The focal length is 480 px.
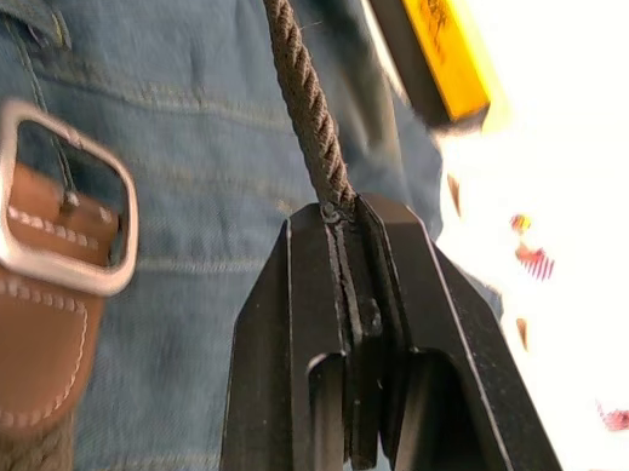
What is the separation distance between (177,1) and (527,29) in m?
0.483

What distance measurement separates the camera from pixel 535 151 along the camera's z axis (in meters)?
0.569

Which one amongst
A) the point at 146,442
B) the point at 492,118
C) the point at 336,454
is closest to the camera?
the point at 336,454

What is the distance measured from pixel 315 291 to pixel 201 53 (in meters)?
0.188

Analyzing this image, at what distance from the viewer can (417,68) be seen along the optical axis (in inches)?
19.69

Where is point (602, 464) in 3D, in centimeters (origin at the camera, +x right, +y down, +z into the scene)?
(31.5, 25.0, 52.4)

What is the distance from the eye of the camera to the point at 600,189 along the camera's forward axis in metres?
0.537

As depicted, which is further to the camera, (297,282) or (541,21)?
(541,21)

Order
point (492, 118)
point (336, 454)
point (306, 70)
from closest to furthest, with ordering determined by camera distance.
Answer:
point (336, 454) → point (306, 70) → point (492, 118)

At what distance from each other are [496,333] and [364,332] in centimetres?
1.7

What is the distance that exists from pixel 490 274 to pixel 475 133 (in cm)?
15.1

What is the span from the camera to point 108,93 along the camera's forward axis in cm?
16.3

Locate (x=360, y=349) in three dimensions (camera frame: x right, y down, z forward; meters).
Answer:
(0.006, 0.015, 0.063)

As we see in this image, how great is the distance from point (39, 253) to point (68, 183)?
0.110ft

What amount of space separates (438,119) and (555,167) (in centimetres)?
17.0

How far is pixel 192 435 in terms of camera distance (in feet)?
0.468

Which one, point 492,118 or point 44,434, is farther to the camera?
point 492,118

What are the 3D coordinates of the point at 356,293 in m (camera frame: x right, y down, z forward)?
(0.006, 0.008, 0.068)

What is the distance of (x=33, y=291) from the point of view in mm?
106

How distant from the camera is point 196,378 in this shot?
151 mm

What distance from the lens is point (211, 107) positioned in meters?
0.212

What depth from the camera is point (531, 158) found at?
0.571m

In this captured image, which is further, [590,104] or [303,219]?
[590,104]
